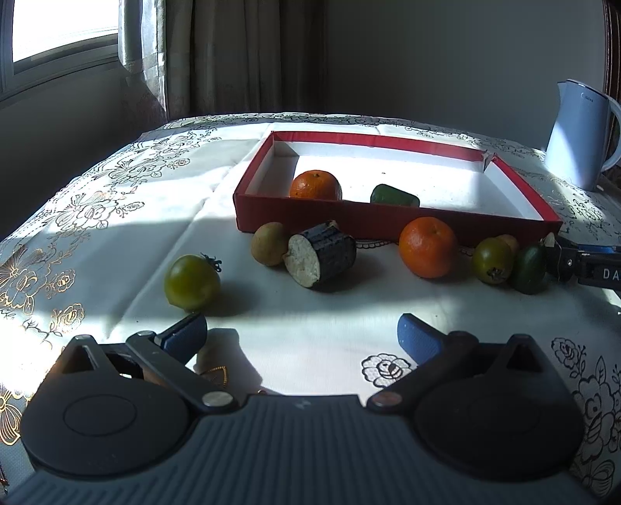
- Which is closer: the spot at pixel (x=151, y=91), the spot at pixel (x=493, y=278)?
- the spot at pixel (x=493, y=278)
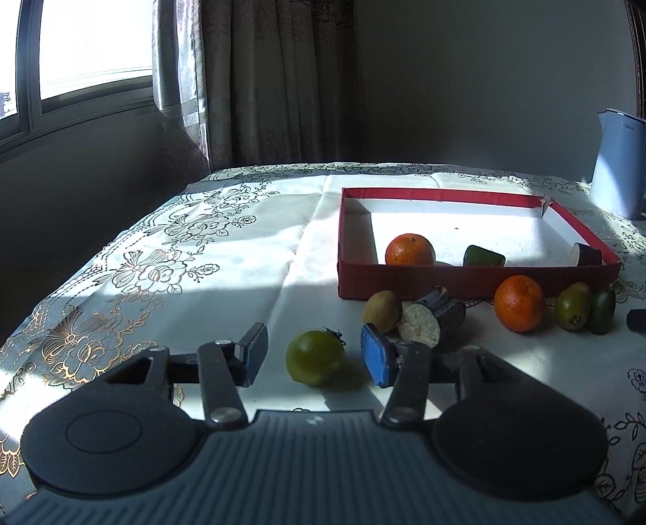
- Which is closer: the spot at pixel (x=470, y=139), the spot at pixel (x=206, y=139)?
- the spot at pixel (x=206, y=139)
